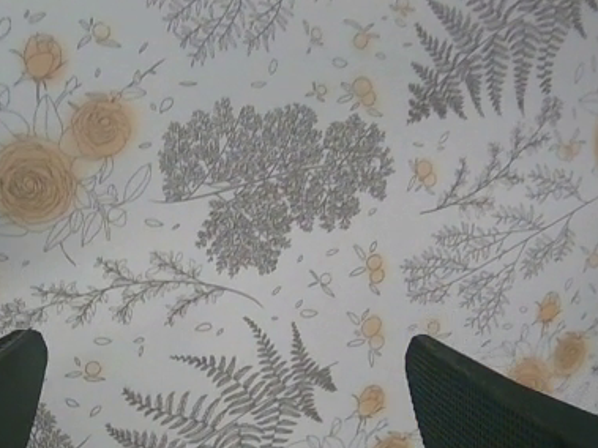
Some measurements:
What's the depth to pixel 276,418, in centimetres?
Its depth is about 33.1 centimetres.
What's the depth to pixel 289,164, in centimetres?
Its depth is about 32.7 centimetres.
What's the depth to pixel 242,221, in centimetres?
Its depth is about 31.6 centimetres.
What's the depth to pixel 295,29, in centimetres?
Its depth is about 32.4 centimetres.
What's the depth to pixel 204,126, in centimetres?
Its depth is about 30.5 centimetres.
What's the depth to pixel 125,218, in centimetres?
Its depth is about 29.0 centimetres.
